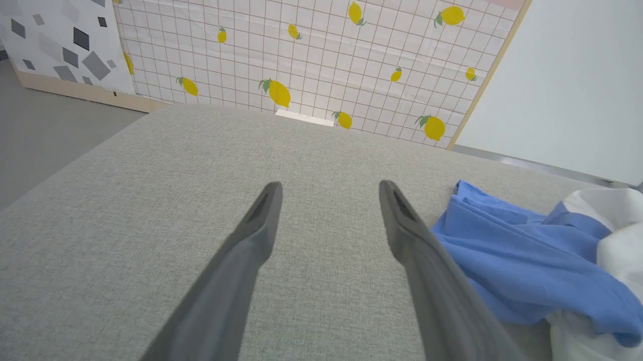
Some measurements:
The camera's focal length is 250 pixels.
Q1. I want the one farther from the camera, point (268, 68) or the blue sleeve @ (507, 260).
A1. point (268, 68)

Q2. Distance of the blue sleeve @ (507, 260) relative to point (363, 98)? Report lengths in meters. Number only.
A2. 0.761

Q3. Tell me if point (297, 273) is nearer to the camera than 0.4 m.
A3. yes

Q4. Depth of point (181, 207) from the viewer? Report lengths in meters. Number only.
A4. 0.222

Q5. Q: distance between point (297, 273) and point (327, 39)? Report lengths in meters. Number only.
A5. 0.764

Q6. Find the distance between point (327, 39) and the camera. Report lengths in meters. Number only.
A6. 0.774

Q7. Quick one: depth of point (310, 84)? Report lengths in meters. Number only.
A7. 0.859

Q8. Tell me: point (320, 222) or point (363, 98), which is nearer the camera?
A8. point (320, 222)

